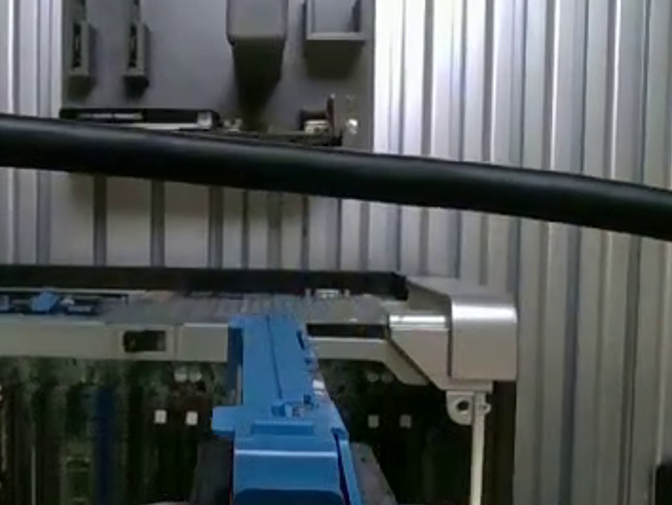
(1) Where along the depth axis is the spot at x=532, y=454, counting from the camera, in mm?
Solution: Depth: 527 mm.
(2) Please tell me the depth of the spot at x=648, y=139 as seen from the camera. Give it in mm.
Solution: The spot at x=648, y=139 sits about 526 mm away.
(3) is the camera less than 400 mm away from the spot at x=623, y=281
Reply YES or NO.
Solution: NO.
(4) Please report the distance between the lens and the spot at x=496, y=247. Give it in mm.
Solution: Roughly 519 mm.
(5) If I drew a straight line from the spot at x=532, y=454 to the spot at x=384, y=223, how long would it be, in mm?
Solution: ~187 mm
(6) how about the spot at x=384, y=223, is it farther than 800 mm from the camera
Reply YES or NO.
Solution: NO.
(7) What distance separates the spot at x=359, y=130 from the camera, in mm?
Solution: That's 504 mm.
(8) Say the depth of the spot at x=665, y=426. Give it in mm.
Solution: The camera is 536 mm from the spot at x=665, y=426.
